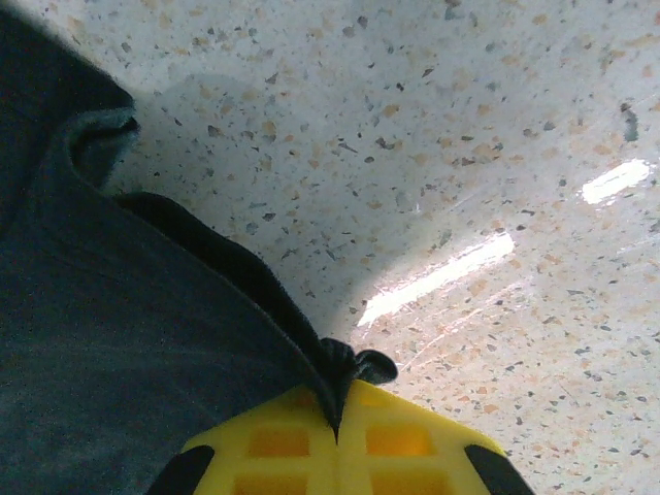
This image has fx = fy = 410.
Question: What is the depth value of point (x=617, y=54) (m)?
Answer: The camera is 0.071 metres from point (x=617, y=54).

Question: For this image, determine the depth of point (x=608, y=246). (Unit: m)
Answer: About 0.090 metres from the camera.

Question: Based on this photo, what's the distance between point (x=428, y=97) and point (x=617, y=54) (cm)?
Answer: About 3.3 centimetres, straight-line.

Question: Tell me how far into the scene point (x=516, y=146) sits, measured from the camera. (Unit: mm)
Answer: Approximately 83 millimetres.

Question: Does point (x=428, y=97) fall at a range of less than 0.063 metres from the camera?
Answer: no

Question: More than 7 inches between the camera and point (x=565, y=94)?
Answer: no

